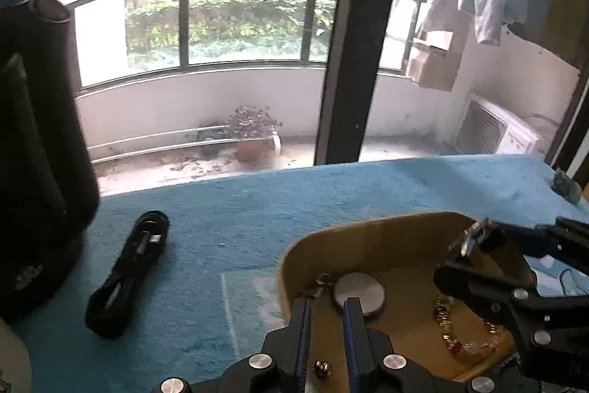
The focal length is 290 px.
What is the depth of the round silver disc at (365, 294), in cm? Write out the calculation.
Actual span ≈ 3.6 cm
Edges: (334, 284), (384, 301)
Apparent span = √((384 - 334)² + (301 - 284)²) = 53 px
Distance from the camera = focal length · actual span / apparent span = 290 · 3.6 / 53 = 19.7 cm
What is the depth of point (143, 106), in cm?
130.6
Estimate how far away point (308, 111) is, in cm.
168.9
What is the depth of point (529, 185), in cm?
36.1
